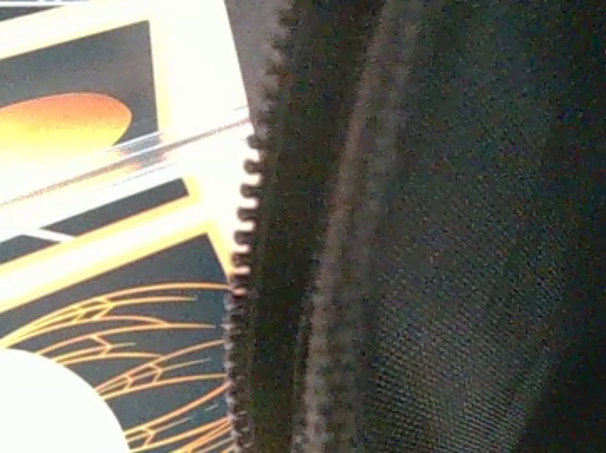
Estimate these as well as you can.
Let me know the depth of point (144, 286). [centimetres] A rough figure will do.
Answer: I'd say 72 centimetres.
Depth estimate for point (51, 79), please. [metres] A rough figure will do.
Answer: 0.55 metres.
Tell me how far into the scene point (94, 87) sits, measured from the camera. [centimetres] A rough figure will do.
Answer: It's about 59 centimetres away.
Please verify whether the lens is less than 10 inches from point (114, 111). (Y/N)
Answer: N
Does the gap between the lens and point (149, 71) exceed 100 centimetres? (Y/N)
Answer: N
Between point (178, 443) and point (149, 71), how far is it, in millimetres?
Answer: Close to 368 millimetres.
